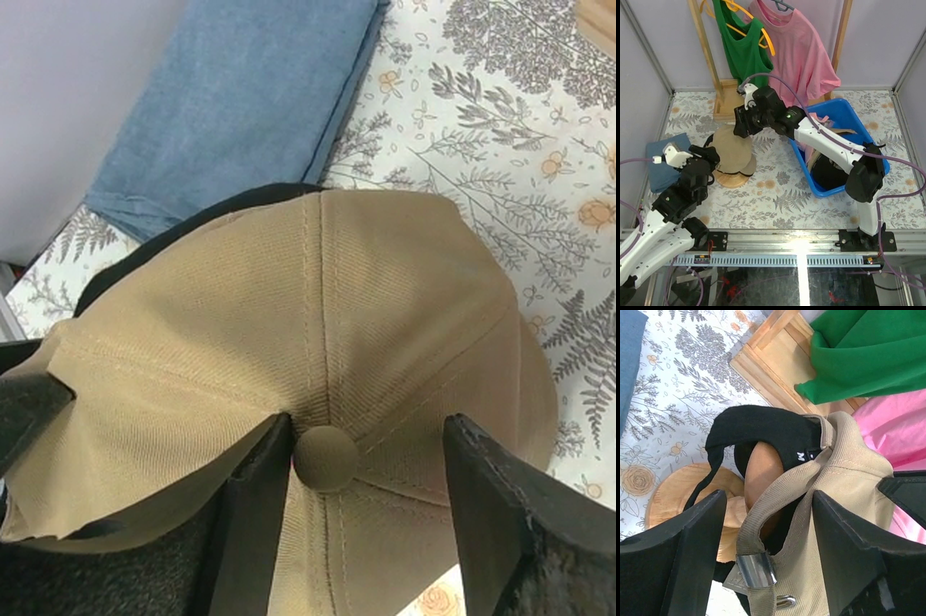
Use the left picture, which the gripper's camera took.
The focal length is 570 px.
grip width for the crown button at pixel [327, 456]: 1.7 cm.
